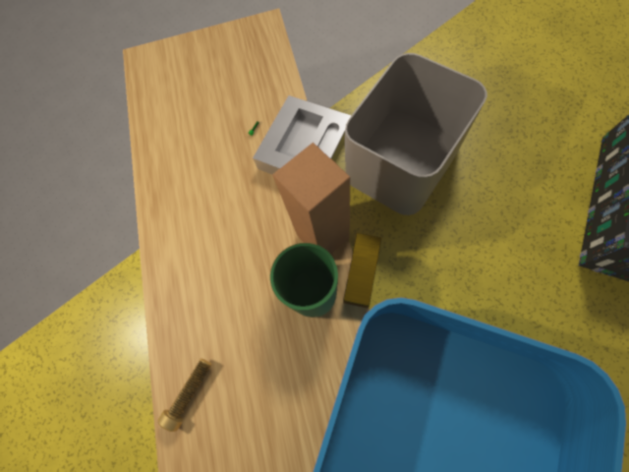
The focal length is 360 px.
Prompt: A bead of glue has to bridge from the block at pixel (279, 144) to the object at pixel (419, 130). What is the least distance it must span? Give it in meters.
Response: 0.019

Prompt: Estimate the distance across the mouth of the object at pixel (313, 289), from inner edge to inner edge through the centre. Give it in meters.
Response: 0.061

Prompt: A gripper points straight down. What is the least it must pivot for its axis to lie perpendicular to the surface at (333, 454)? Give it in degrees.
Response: 0

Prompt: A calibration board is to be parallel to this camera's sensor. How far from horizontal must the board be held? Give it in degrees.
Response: 20

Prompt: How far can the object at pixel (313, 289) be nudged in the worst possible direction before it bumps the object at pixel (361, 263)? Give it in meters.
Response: 0.008

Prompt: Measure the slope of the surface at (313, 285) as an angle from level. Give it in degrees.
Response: 0

